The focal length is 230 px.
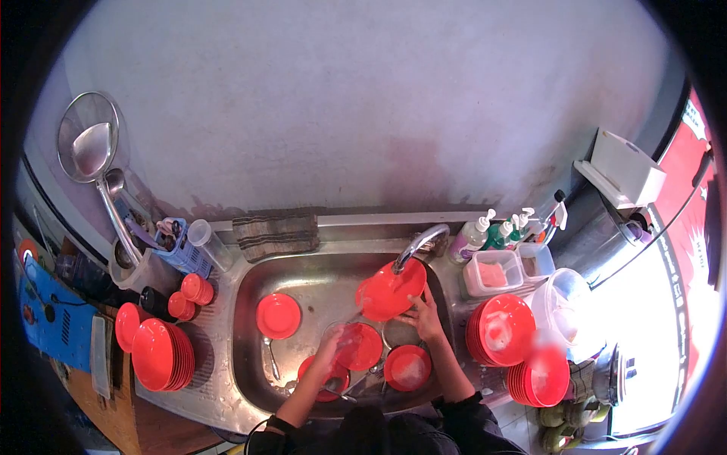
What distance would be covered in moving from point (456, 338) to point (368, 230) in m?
0.373

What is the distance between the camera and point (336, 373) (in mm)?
567

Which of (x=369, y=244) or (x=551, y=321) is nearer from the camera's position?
(x=551, y=321)

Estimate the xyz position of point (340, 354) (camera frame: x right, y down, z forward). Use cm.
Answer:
(-7.8, 34.3, 58.9)

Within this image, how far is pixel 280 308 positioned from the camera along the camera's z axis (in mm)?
629

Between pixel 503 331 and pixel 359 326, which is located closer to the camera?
pixel 503 331

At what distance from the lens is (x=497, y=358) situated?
1.339 feet

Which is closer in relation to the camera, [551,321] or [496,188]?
[551,321]

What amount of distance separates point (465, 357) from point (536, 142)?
634mm

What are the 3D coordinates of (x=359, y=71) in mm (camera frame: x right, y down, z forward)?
(-15, -293, 351)

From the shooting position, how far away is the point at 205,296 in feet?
1.567

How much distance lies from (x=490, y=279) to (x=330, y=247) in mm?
439

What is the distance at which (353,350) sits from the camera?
0.601m

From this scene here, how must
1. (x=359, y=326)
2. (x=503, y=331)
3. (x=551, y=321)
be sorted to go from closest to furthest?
(x=551, y=321), (x=503, y=331), (x=359, y=326)

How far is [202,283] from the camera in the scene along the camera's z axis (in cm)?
47.2

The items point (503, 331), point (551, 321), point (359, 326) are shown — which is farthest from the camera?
point (359, 326)

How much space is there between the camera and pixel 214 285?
52.1 centimetres

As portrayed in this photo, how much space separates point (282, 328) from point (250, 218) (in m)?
0.333

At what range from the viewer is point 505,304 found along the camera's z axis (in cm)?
44.1

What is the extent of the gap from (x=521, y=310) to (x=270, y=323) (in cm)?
68.8

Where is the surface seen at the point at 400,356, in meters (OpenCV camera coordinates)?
(0.096, 0.361, 0.607)

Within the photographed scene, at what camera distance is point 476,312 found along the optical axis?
481mm

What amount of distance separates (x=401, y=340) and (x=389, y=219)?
1.165ft
